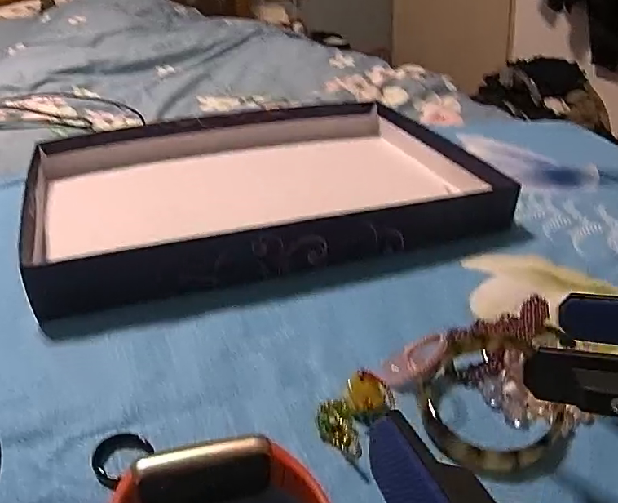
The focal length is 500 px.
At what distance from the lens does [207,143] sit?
1.293 feet

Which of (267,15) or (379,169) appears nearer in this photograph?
(379,169)

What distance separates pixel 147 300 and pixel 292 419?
9.8 centimetres

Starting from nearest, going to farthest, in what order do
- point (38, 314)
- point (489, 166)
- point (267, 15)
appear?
point (38, 314), point (489, 166), point (267, 15)

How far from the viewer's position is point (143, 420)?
6.74 inches

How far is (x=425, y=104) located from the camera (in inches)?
35.21

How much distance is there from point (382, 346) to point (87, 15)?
6.021ft

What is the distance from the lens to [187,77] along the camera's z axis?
3.636 ft

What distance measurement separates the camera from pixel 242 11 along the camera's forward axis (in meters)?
2.21

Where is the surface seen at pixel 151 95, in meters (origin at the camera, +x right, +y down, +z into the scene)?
(-0.321, -0.335, 0.994)

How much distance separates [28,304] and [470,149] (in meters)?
0.39

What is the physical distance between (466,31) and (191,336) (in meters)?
2.35

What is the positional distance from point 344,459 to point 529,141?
44.3cm

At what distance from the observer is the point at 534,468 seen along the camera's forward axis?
165 mm

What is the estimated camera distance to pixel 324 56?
1162mm

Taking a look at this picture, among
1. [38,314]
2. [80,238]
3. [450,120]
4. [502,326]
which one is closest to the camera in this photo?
[38,314]

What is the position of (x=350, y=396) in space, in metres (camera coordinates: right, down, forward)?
(0.017, 0.054, 0.184)

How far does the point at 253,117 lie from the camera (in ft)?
1.33

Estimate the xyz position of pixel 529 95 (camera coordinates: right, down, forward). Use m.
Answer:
(0.803, -0.538, 1.595)

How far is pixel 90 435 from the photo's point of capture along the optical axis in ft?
0.53

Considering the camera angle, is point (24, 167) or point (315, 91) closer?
point (24, 167)

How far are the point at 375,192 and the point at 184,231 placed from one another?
5.43 inches
